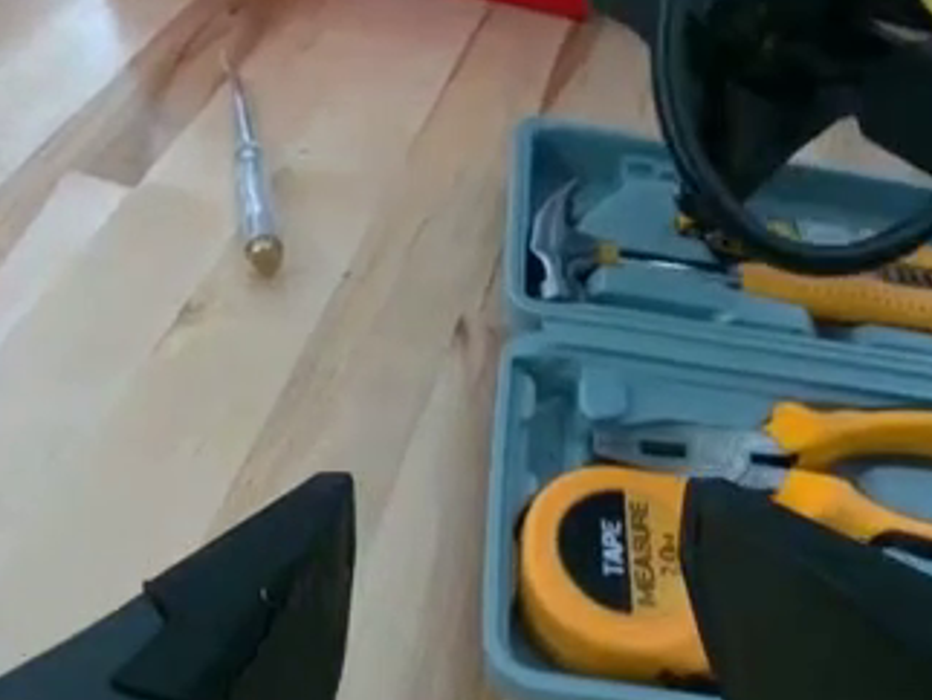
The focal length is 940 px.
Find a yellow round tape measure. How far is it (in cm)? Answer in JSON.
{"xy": [606, 614], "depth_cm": 23.4}
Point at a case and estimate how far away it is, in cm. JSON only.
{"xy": [670, 348], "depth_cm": 30.4}
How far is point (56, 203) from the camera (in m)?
0.358
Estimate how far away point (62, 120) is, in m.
0.395
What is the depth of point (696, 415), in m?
0.292
